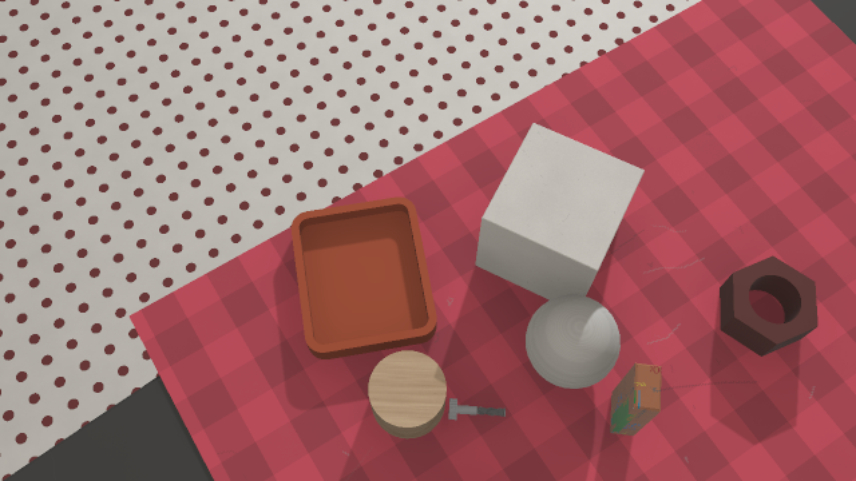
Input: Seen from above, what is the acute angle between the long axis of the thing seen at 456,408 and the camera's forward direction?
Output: ~87 deg
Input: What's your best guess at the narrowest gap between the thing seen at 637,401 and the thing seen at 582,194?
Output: ~0.04 m
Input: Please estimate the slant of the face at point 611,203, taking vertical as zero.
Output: ~90 deg
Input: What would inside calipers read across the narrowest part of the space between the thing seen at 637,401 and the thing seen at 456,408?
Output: ~0.05 m
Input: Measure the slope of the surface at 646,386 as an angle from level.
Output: ~0 deg
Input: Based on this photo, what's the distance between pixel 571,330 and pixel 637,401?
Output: ~0.04 m
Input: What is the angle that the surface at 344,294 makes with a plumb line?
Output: ~90 deg
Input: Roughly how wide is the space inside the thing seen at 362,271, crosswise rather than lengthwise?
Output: ~0.05 m
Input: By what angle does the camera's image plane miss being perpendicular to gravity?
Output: ~24 deg
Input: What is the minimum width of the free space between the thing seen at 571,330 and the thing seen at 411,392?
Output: ~0.04 m
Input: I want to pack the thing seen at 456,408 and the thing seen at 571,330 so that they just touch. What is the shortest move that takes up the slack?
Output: ~0.02 m
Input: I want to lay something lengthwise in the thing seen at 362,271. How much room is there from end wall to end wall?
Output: ~0.07 m
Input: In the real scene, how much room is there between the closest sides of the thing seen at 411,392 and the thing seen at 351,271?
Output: ~0.01 m
